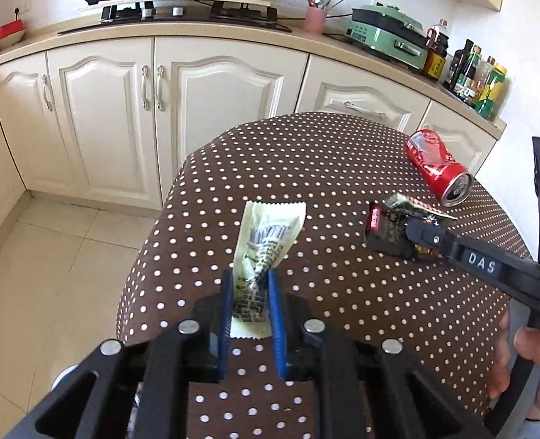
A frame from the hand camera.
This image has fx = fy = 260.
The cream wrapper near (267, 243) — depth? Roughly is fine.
It's 13cm away.
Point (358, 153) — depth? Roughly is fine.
It's 30cm away.
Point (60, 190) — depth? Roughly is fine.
It's 88cm away.
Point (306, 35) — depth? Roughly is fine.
It's 60cm away.
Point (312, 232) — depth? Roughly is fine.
It's 20cm away.
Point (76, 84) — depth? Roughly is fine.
It's 54cm away.
